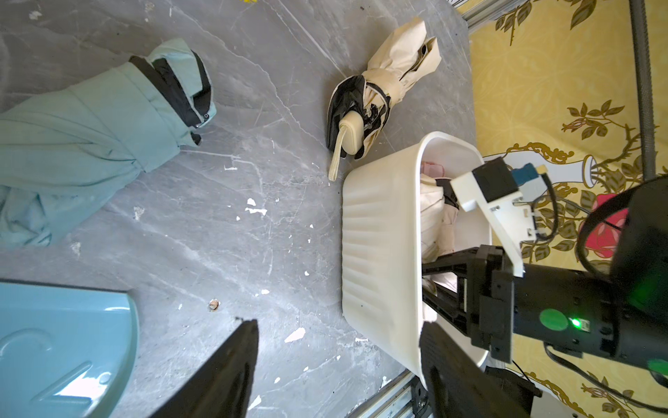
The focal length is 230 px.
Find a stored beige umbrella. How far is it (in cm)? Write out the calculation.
Position in the image: (407, 57)
Edges: (328, 148), (425, 29)
Size in the image = √((425 - 328)² + (148 - 29)²) = 154 px
True size ≈ 19.5 cm
Depth = focal length × true size / size in the image = 230 × 19.5 / 154 = 29.1 cm
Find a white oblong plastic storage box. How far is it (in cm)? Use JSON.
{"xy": [381, 272], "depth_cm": 25.0}
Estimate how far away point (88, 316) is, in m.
0.176
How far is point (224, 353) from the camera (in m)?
0.077
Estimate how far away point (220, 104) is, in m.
0.242
